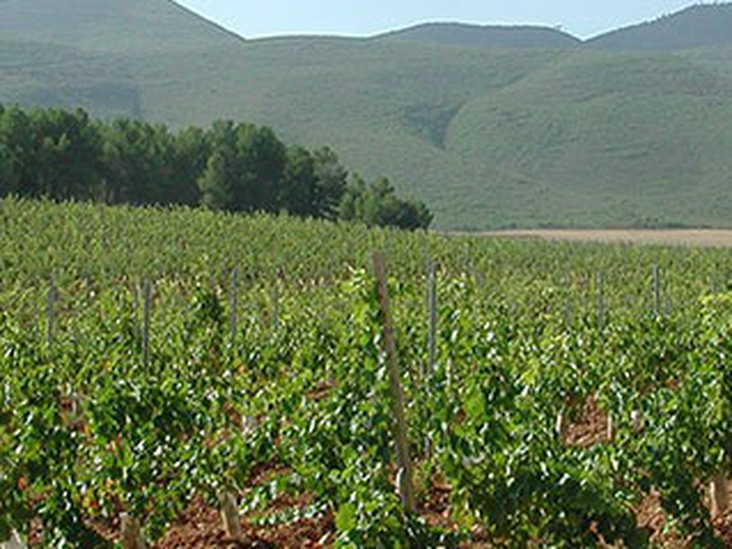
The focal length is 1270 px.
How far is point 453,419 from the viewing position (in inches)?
238

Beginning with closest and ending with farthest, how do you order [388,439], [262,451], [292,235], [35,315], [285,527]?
[388,439], [262,451], [285,527], [35,315], [292,235]

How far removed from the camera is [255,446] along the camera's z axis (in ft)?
23.0

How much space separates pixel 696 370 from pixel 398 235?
35.7 meters

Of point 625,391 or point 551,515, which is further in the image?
point 625,391

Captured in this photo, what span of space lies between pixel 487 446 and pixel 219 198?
6026 centimetres

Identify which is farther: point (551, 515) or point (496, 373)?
point (496, 373)

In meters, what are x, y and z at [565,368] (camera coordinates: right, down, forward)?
(1.64, 0.78, 10.38)

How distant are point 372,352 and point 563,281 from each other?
23308 millimetres

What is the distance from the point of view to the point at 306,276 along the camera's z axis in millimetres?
33632

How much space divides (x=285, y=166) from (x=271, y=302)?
50.6 m

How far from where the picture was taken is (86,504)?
298 inches

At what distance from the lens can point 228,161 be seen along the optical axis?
6588 centimetres

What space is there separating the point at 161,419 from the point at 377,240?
3142 cm

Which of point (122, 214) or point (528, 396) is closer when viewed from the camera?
point (528, 396)

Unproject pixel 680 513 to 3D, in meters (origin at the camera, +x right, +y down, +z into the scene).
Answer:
(1.73, 1.32, 6.92)

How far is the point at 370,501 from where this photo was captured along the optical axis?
4.89 meters

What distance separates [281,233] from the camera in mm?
41126

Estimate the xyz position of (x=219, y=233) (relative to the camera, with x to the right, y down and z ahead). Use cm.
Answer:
(-442, -127, 3971)

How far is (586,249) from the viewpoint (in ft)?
156

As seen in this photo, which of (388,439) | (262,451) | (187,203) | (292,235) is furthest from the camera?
(187,203)

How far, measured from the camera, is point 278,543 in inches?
317

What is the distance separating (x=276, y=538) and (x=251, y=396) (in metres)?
1.14
